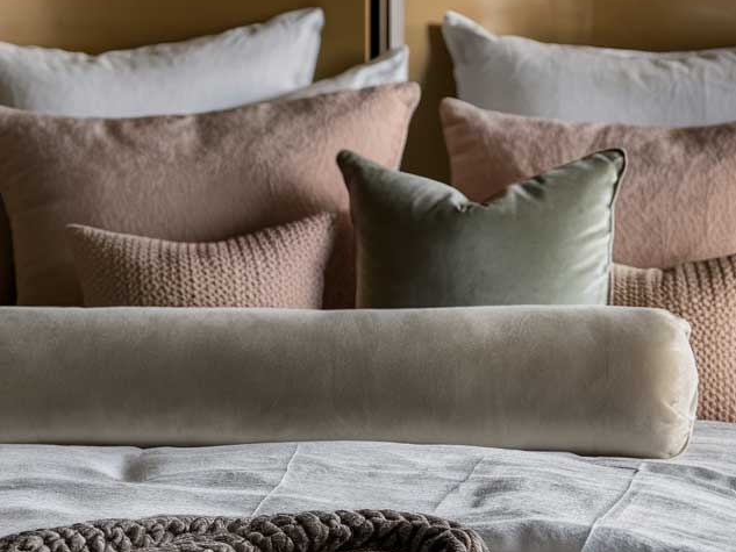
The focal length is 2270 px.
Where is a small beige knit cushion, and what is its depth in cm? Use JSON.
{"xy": [206, 267], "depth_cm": 349.1}
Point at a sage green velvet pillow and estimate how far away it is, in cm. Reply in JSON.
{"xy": [483, 236], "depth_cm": 335.6}
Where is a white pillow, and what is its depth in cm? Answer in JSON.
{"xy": [365, 73], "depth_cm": 393.2}
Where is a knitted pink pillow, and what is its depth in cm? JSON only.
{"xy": [690, 200], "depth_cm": 359.2}
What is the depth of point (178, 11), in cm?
414.8
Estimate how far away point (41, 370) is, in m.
2.992
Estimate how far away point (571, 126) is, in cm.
370.7
